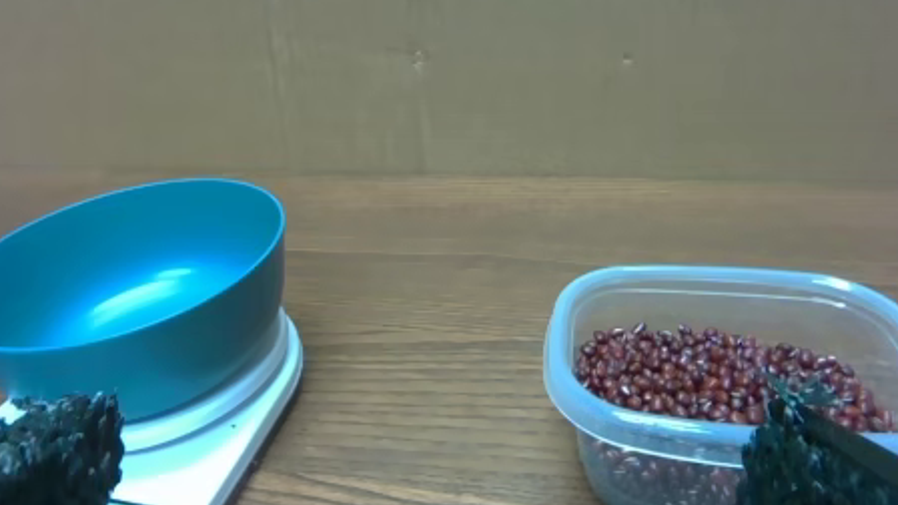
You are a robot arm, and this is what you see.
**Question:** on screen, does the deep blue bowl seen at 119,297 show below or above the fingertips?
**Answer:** above

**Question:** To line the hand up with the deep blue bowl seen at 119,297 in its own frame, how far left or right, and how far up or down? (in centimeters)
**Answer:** left by 20.2, down by 15.6

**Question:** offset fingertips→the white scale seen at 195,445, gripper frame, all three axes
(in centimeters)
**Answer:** left by 12.1, down by 17.3, forward by 16.3

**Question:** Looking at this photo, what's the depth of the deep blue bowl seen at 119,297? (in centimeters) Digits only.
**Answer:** 40.2

